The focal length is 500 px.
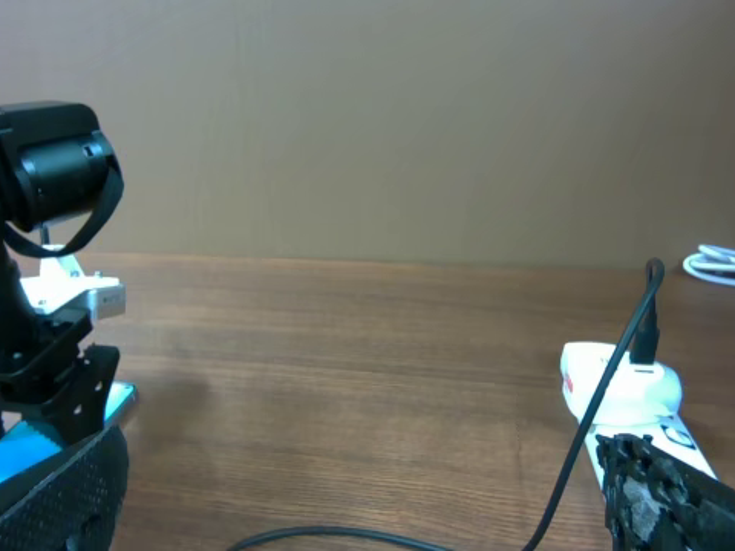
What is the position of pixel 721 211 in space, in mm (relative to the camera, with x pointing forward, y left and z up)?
(581, -419, 75)

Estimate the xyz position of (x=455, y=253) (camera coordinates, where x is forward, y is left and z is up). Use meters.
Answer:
(0.643, -0.114, 0.029)

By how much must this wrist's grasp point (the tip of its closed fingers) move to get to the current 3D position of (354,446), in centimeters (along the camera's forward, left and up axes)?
(25.3, 0.9, -8.5)

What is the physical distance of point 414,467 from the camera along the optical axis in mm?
330

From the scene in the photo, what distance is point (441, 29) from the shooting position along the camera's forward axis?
0.531 m

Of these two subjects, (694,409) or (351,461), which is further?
(694,409)

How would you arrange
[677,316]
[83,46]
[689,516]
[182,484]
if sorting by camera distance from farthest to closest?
[83,46], [677,316], [182,484], [689,516]

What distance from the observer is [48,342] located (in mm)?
286

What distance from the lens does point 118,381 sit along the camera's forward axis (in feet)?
1.353

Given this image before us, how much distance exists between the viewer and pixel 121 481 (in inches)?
3.68

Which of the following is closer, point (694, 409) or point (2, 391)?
point (2, 391)

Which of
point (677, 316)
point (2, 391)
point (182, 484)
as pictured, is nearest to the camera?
point (2, 391)

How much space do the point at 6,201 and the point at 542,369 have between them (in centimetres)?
40.0

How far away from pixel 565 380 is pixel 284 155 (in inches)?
16.17

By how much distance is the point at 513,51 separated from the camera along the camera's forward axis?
1.747 ft

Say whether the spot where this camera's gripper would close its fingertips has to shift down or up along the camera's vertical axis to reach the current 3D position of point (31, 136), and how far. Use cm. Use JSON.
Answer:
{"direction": "up", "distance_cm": 10.9}

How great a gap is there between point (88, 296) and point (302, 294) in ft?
0.824

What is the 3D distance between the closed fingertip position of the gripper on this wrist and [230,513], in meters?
0.247

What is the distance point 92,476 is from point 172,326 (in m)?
0.448

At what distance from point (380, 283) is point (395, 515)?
0.320 m

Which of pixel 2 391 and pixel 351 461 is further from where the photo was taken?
pixel 351 461

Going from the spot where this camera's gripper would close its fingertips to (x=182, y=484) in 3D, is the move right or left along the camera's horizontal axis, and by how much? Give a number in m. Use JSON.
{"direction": "left", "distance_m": 0.119}

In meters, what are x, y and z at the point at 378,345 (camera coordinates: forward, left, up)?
(0.468, -0.011, -0.065)

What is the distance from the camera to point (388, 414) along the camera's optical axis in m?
0.379

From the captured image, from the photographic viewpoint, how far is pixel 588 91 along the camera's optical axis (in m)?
0.542

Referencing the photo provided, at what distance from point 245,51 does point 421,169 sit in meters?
0.244

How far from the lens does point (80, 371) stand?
0.960ft
